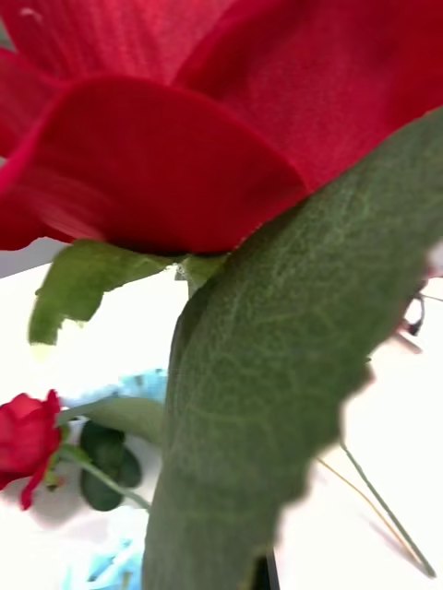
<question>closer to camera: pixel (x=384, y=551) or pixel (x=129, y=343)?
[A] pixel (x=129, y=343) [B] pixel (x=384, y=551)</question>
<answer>B</answer>
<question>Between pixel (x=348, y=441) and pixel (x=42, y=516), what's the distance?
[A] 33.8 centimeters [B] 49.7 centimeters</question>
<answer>A</answer>
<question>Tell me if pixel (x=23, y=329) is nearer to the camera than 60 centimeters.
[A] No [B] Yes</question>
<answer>B</answer>
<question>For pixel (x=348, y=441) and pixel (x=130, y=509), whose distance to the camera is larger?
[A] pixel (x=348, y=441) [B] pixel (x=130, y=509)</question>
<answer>A</answer>
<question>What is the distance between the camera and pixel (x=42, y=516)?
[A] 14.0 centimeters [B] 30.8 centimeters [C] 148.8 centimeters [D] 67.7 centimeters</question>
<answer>B</answer>
